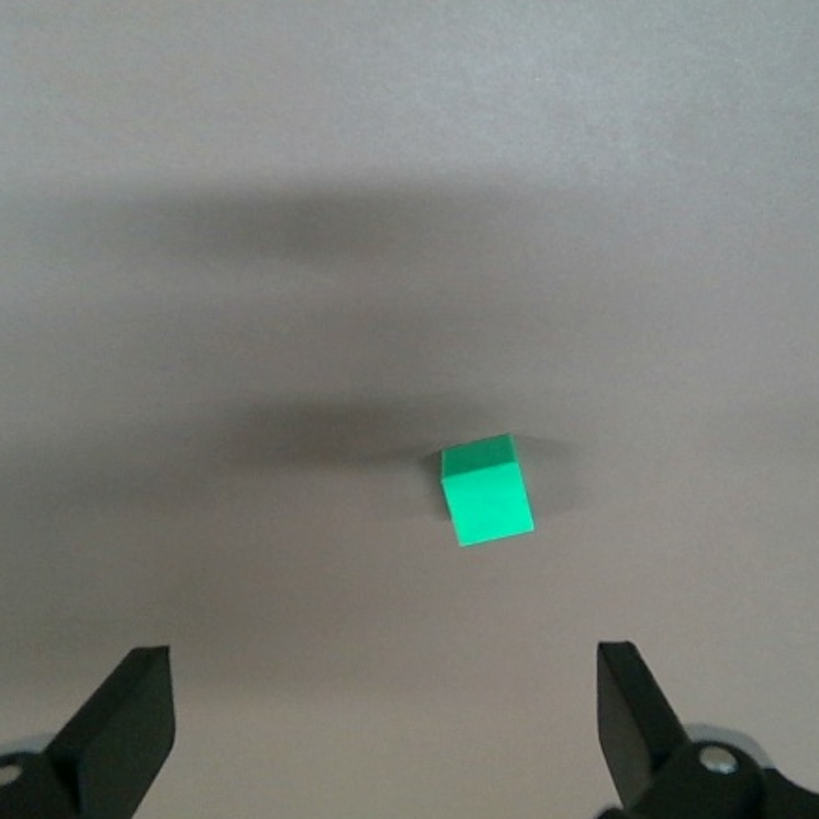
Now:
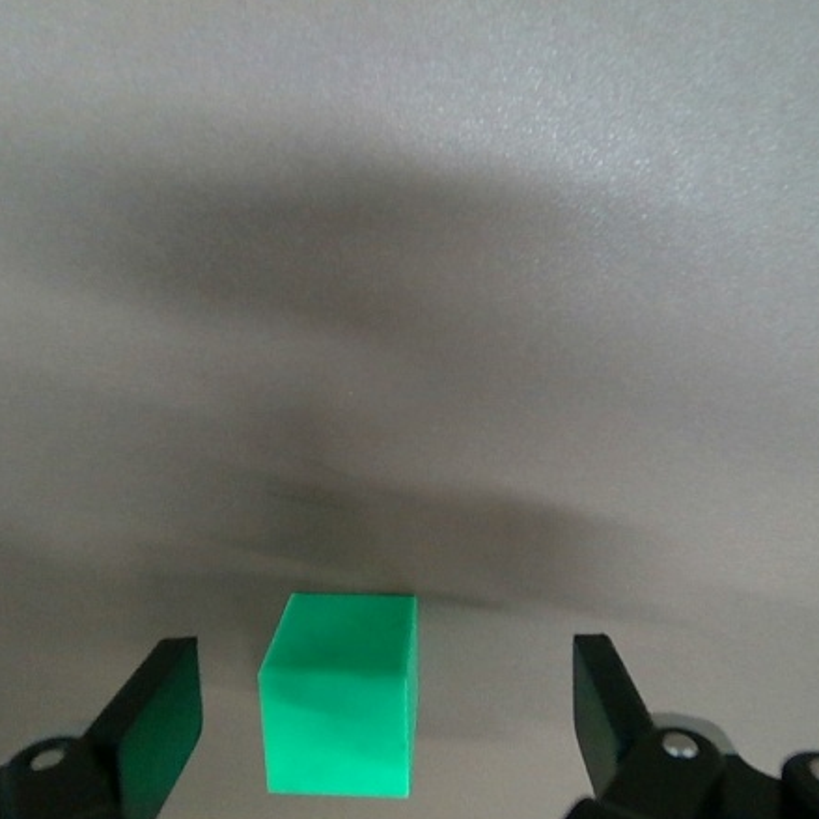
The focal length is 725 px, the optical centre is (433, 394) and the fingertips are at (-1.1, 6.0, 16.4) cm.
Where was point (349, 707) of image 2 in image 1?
[492, 486]
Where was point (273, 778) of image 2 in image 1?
[461, 536]
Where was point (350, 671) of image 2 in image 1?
[487, 467]
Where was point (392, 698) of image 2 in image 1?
[513, 476]
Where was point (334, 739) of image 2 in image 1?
[490, 506]
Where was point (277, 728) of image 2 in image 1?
[458, 505]
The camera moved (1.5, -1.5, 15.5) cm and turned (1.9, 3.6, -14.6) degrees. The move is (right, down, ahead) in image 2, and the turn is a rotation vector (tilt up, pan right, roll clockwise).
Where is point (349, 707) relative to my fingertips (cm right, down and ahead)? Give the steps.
Match in image 1: (492, 486)
Lens distortion: small
Without the rotation = (492, 486) rotated by (-1.9, -3.6, 14.6) degrees = (419, 516)
Disparity in y = 516 − 707 = -191 px
Pixels from centre = 516 − 394 = 122 px
Depth = (focal length × move down − pixels from centre × move ahead) / disparity = (725 × (-1.5) − 122 × 15.5) / (-191) = (-1087.5 − 1891) / (-191) = -2978.5 / (-191) = 15.6 cm
Right of the camera = (x − centre x) × depth / focal length = (349 − 433) × 15.6 / 725 = -1.8 cm
Down from the camera = (y − centre y) × depth / focal length = (707 − 394) × 15.6 / 725 = 6.7 cm
Offset = (right, down, depth) − fingertips = (-1.8, 6.7, 15.6) − (-1.1, 6.0, 16.4) = (-0.7, 0.7, -0.8) cm
Between the fingers? yes
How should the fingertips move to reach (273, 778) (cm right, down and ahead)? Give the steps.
Match in image 1: (461, 536)
Lens distortion: small
Without the rotation = (461, 536) rotated by (-1.9, -3.6, 14.6) degrees = (376, 558)
Disparity in y = 558 − 778 = -220 px
Pixels from centre = 558 − 394 = 164 px
Depth = (focal length × move down − pixels from centre × move ahead) / disparity = (725 × (-1.5) − 164 × 15.5) / (-220) = (-1087.5 − 2542) / (-220) = -3629.5 / (-220) = 16.5 cm
Right of the camera = (x − centre x) × depth / focal length = (273 − 433) × 16.5 / 725 = -3.6 cm
Down from the camera = (y − centre y) × depth / focal length = (778 − 394) × 16.5 / 725 = 8.7 cm
Offset = (right, down, depth) − fingertips = (-3.6, 8.7, 16.5) − (-1.1, 6.0, 16.4) = (-2.5, 2.7, 0.1) cm
Between the fingers? no
